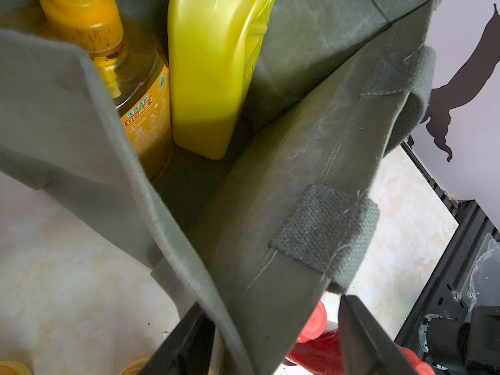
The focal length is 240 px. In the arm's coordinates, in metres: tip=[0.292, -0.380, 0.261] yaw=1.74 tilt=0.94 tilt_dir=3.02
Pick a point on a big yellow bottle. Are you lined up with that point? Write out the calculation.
Big yellow bottle: at (214, 60)
Spot straight below the gripper: (275, 312)
Gap right in the picture ≈ -0.032 m
Gap up in the picture ≈ 0.164 m
Picture right, in the arm's axes = (cos(yaw), sin(yaw)) = (cos(1.74), sin(1.74)) = (-0.168, 0.986)
Picture up, in the arm's axes = (-sin(yaw), cos(yaw)) = (-0.986, -0.168)
Move = gap right * picture right + gap up * picture up = -0.032 * (-0.168, 0.986) + 0.164 * (-0.986, -0.168) = (-0.156, -0.059) m
Goal = tip + move = (0.292, -0.380) + (-0.156, -0.059) = (0.136, -0.439) m
Length of the move = sqrt((-0.156)^2 + (-0.059)^2) = 0.167 m
Lined up (within 0.02 m)? 0.167 >= 0.02, so no
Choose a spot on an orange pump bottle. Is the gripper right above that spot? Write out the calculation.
Orange pump bottle: at (135, 78)
Spot straight below the gripper: (275, 312)
Gap right in the picture ≈ -0.083 m
Gap up in the picture ≈ 0.134 m
Picture right, in the arm's axes = (cos(yaw), sin(yaw)) = (cos(1.74), sin(1.74)) = (-0.168, 0.986)
Picture up, in the arm's axes = (-sin(yaw), cos(yaw)) = (-0.986, -0.168)
Move = gap right * picture right + gap up * picture up = -0.083 * (-0.168, 0.986) + 0.134 * (-0.986, -0.168) = (-0.118, -0.104) m
Goal = tip + move = (0.292, -0.380) + (-0.118, -0.104) = (0.174, -0.484) m
Length of the move = sqrt((-0.118)^2 + (-0.104)^2) = 0.157 m
Lined up (within 0.02 m)? 0.157 >= 0.02, so no
